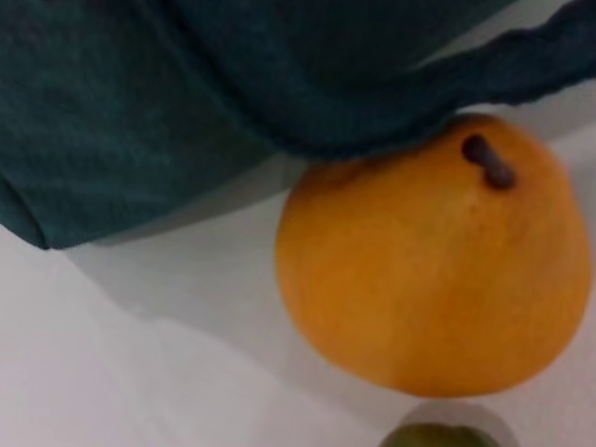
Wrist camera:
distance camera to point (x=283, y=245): 20.0 cm
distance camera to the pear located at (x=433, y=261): 17.4 cm
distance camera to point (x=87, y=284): 23.3 cm
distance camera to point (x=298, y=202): 19.9 cm
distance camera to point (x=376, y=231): 17.8 cm
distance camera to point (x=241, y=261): 23.1 cm
